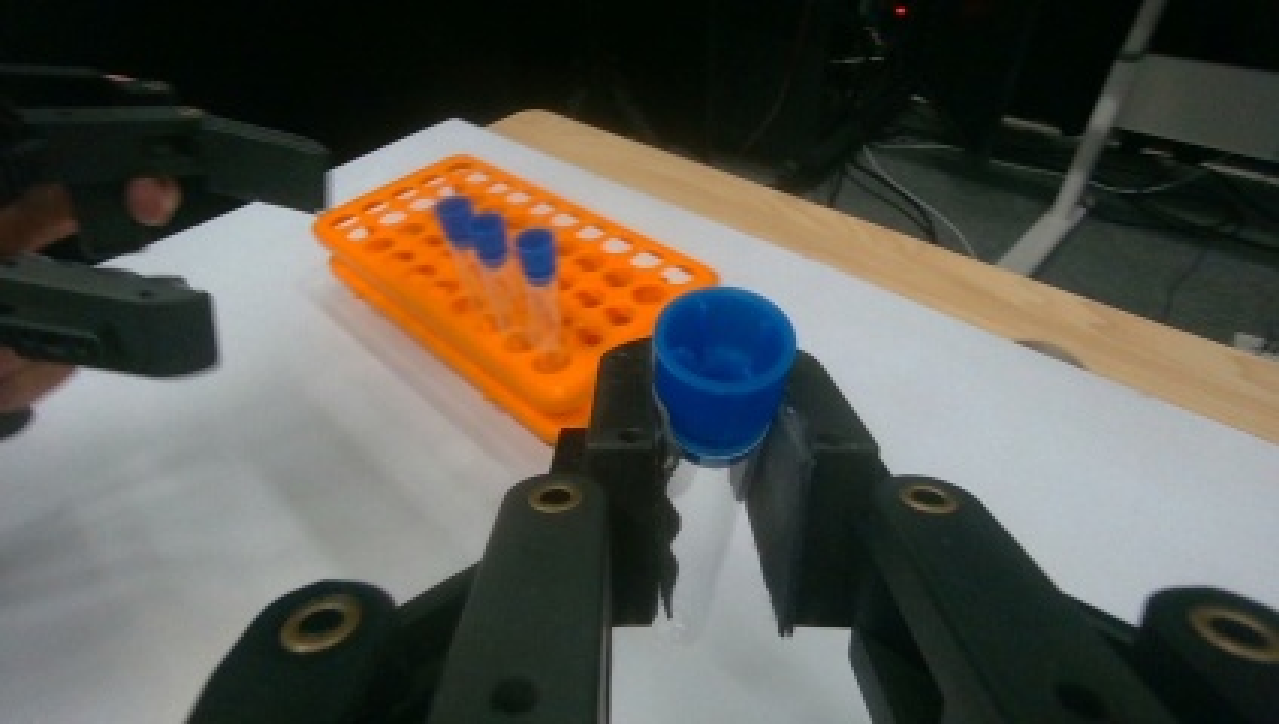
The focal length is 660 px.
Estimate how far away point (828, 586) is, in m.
0.079
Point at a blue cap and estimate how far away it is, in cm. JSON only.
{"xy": [725, 363], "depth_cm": 8.6}
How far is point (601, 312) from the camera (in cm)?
33.1
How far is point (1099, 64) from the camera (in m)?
1.717
